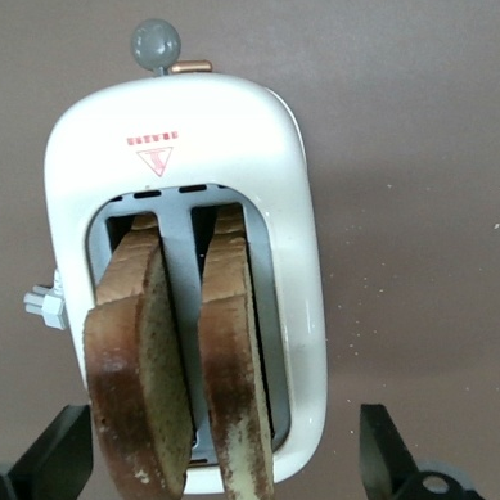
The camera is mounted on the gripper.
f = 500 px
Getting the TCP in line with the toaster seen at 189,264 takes 2 cm to the left and 4 cm up.
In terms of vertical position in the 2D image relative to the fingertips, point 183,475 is further down.
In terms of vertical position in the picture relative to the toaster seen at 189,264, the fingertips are further down.
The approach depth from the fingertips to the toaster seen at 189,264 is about 8 cm.
